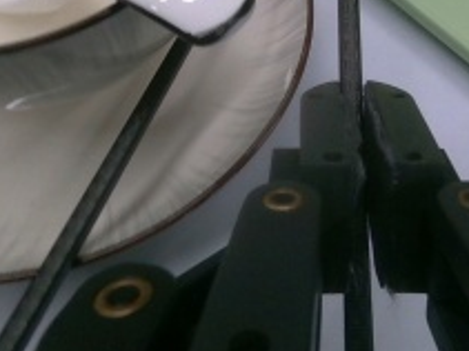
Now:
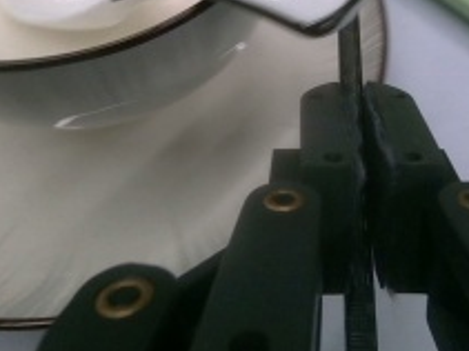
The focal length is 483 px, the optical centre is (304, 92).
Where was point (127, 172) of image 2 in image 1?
[66, 148]
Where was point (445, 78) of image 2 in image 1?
[376, 68]
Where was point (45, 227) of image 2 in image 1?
out of view
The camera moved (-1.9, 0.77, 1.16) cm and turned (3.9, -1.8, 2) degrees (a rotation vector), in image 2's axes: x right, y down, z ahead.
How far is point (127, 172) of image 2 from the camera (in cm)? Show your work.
In image 1: (66, 148)
Lens distortion: small
Corrected for the turn = (66, 148) rotated by (-3.9, 1.8, -2) degrees = (85, 189)
Disparity in x = 85 - 127 = -42 px
Pixels from centre = 85 - 304 = -219 px
Depth = (focal length * move right - pixels from centre * move ahead) / disparity = (483 * (-1.9) - (-219) * 1.16) / (-42) = (-917.7 - (-254.04)) / (-42) = -663.66 / (-42) = 15.8 cm
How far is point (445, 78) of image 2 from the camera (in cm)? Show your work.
In image 1: (376, 68)
Lens distortion: small
Corrected for the turn = (376, 68) rotated by (-3.9, 1.8, -2) degrees = (391, 98)
Disparity in x = 391 - 445 = -54 px
Pixels from centre = 391 - 304 = 87 px
Depth = (focal length * move right - pixels from centre * move ahead) / disparity = (483 * (-1.9) - 87 * 1.16) / (-54) = (-917.7 - 100.92) / (-54) = -1018.62 / (-54) = 18.9 cm
